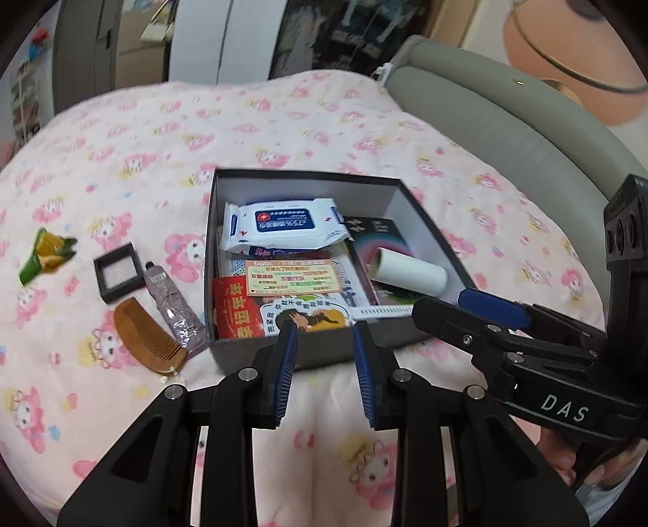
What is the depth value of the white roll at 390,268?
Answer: 29.5 cm.
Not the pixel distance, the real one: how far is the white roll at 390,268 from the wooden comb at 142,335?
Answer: 30.7 cm.
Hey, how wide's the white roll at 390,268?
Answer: 4.2 cm.
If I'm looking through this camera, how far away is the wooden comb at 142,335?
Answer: 22.1 cm.
